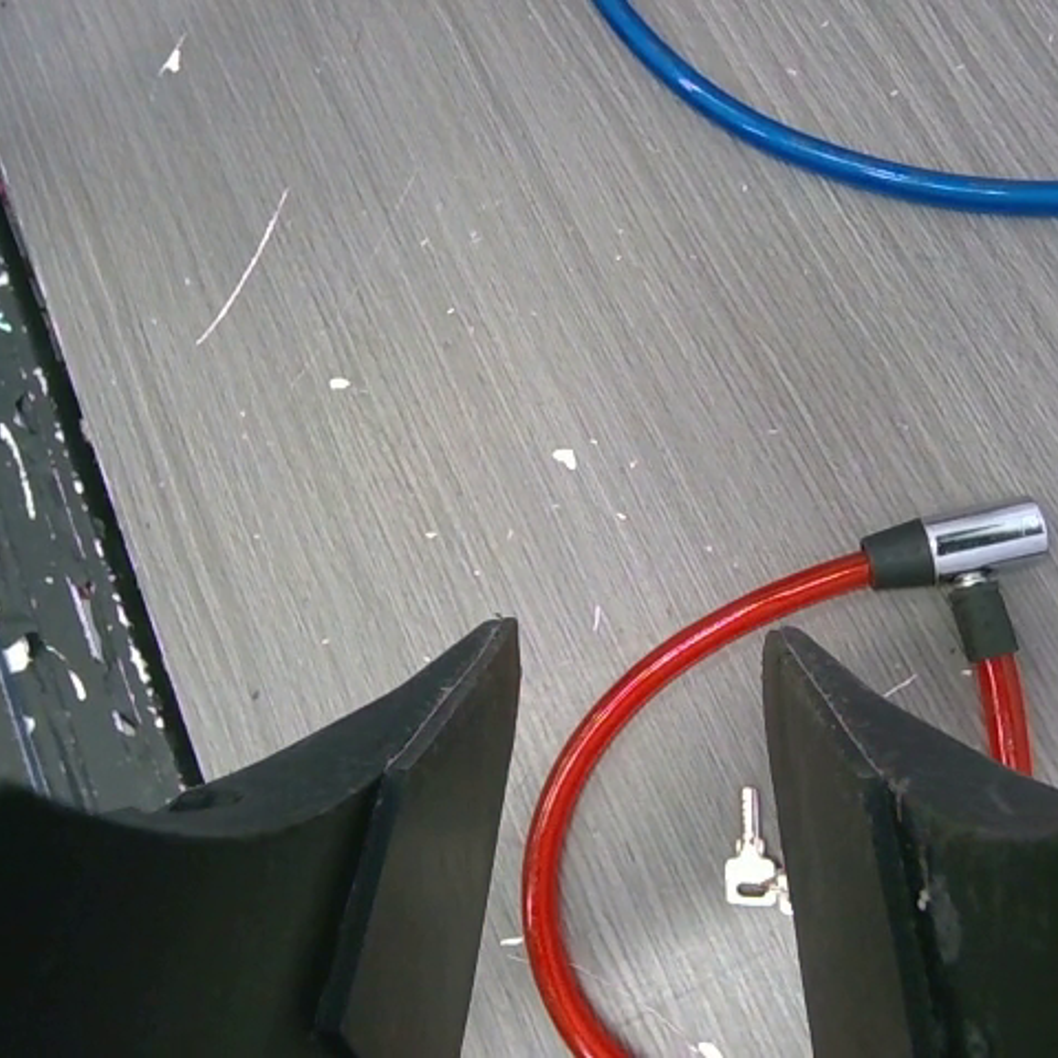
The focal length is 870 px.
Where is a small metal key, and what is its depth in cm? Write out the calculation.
Pixel: (748, 871)
Endpoints: (751, 787), (751, 904)
Span in the image = 904 - 787 = 117 px
True span ≈ 4.1 cm
Distance = focal length * true span / span in the image = 870 * 4.1 / 117 = 30.5 cm
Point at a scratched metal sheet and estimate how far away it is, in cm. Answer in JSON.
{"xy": [779, 362], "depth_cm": 33.7}
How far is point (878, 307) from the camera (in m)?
0.334
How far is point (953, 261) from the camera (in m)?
0.332
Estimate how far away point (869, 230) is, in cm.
33.9
